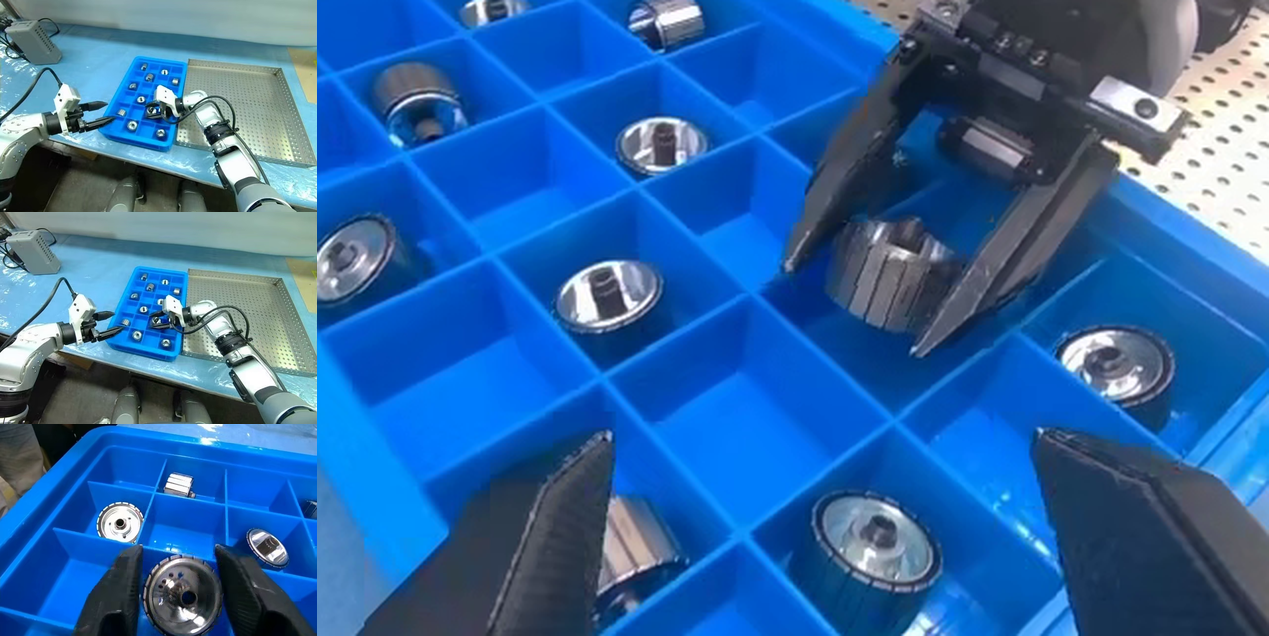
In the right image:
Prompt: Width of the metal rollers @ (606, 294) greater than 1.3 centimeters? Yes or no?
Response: yes

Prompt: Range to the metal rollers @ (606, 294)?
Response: 24.4 centimeters, roughly.

